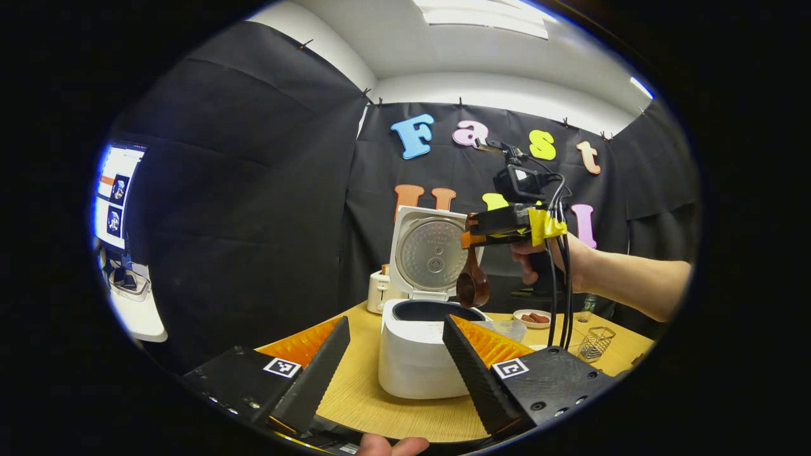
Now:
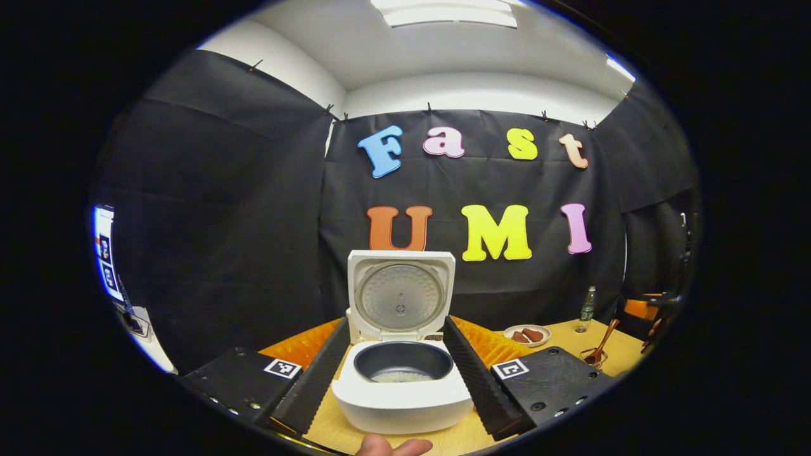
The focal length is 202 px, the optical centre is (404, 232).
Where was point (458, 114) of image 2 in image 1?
[486, 111]
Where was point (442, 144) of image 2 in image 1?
[470, 136]
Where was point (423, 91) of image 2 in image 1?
[453, 87]
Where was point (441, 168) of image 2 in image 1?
[467, 157]
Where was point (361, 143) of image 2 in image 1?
[394, 126]
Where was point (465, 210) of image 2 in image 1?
[485, 197]
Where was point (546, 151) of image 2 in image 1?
[564, 154]
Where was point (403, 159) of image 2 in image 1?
[432, 145]
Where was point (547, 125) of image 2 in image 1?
[567, 130]
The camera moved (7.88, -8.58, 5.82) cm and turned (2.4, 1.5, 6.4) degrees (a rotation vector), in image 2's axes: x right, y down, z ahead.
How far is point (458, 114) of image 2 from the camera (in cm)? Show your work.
Same point in image 1: (486, 111)
Lens distortion: too large to triangulate
Depth ≈ 96.2 cm
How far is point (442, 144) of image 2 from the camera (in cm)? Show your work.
Same point in image 1: (470, 136)
Lens distortion: too large to triangulate
Depth ≈ 95.2 cm
